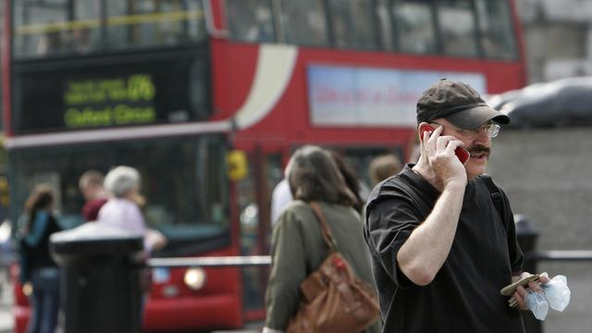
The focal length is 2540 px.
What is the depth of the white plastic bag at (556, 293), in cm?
598.9
